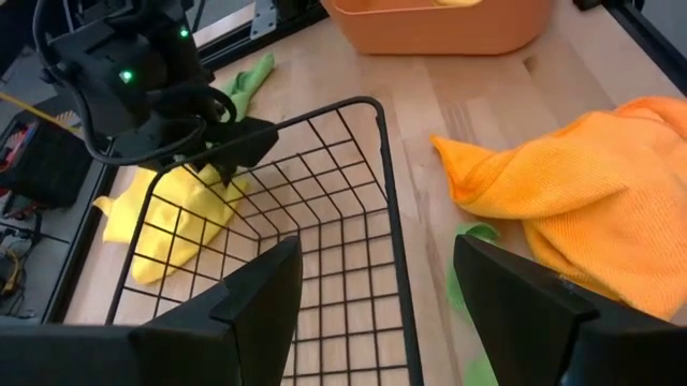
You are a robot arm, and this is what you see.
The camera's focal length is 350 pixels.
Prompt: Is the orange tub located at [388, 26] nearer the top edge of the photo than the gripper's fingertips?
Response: Yes

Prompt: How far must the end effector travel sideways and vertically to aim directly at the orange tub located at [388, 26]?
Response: Right: 3.9 centimetres / up: 10.7 centimetres

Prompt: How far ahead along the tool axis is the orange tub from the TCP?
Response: ~36.7 centimetres

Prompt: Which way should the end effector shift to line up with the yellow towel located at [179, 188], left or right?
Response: Left

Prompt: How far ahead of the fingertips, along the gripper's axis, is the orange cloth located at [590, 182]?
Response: ~12.3 centimetres

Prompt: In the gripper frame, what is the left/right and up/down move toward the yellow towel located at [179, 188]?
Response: Left: 22.7 centimetres / down: 8.7 centimetres

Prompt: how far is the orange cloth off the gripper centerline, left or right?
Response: Right: 15.2 centimetres

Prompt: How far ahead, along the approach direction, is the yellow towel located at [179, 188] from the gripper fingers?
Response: ~32.7 centimetres

